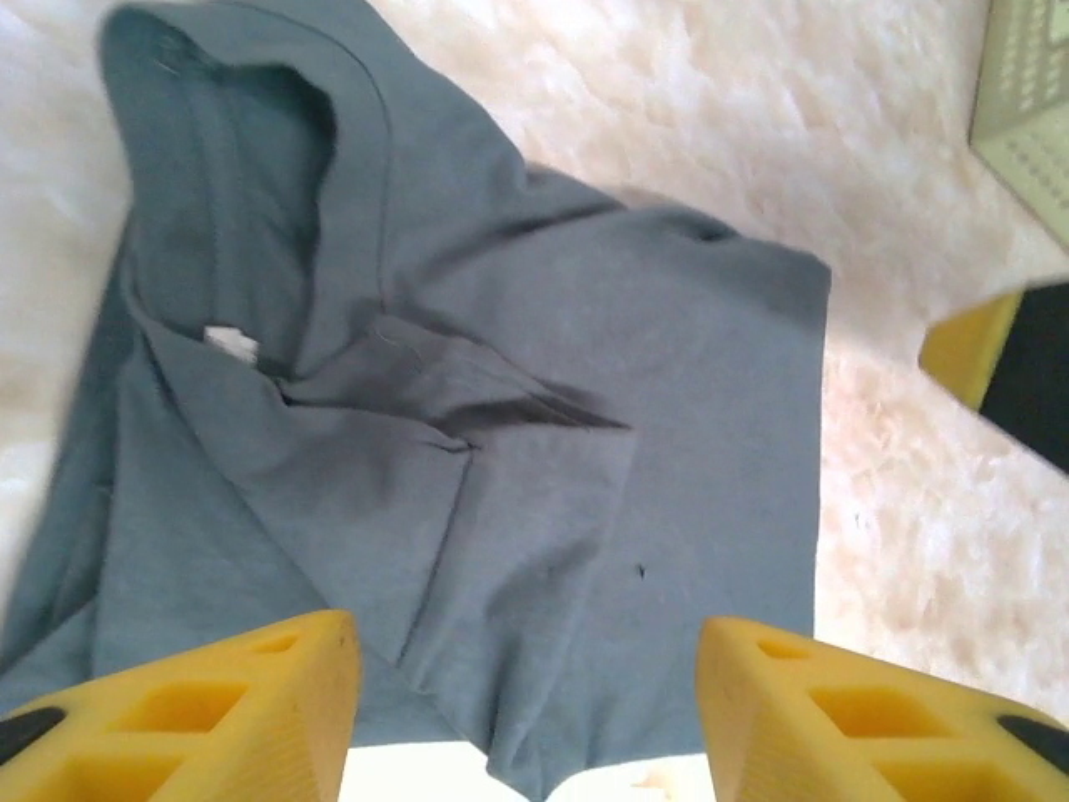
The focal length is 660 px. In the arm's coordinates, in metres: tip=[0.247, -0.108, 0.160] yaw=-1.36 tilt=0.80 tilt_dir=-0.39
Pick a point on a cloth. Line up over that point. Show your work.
Cloth: pixel (485, 408)
Going straight down, the gripper lands at: (324, 579)
Error right in the image: about 0.043 m
Error up in the image: about 0.054 m
Image right, in the arm's axes = (cos(yaw), sin(yaw)) = (cos(-1.36), sin(-1.36)) = (0.209, -0.978)
Image up, in the arm's axes = (-sin(yaw), cos(yaw)) = (0.978, 0.209)
Move = error right * image right + error up * image up = 0.043 * (0.209, -0.978) + 0.054 * (0.978, 0.209) = (0.062, -0.031) m
Target = tip + move = (0.247, -0.108) + (0.062, -0.031) = (0.309, -0.139) m
Distance to move = sqrt(0.062^2 + (-0.031)^2) = 0.069 m
Already lined up (within 0.02 m)? 0.069 >= 0.02, so no
